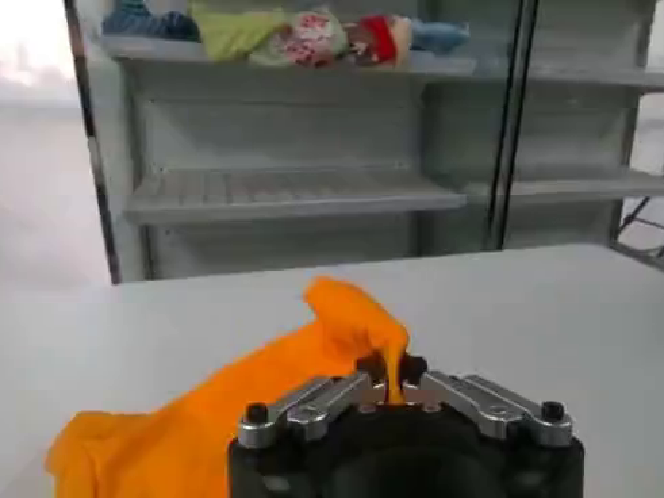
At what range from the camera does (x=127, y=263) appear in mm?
1105

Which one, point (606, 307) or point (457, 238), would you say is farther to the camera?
point (457, 238)

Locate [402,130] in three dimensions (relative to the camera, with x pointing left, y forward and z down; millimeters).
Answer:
(-243, 1525, -406)

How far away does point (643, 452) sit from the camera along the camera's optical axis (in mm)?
301

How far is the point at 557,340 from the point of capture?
44.0cm

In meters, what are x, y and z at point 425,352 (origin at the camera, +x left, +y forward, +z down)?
(-0.090, 0.421, 0.099)

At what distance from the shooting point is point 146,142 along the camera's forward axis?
4.455 feet

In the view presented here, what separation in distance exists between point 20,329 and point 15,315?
1.37 inches

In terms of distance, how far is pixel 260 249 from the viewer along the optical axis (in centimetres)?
151.5

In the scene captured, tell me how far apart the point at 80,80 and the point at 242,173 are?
0.572 m

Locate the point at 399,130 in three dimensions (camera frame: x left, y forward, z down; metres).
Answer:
(-0.234, 1.523, -0.406)

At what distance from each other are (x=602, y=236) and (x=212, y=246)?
160.0cm

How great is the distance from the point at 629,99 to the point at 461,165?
95.7cm

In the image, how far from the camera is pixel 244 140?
55.75 inches

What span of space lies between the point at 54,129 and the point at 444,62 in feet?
4.017

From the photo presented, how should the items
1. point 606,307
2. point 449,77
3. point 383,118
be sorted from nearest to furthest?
point 606,307 < point 449,77 < point 383,118

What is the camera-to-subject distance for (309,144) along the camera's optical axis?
4.817 feet

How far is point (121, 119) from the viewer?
1.220 m

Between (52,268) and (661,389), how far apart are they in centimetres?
178.5

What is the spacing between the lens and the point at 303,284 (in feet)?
1.823

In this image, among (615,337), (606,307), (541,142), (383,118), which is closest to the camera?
(615,337)

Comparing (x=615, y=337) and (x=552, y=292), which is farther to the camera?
(x=552, y=292)

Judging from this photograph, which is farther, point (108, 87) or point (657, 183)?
point (657, 183)
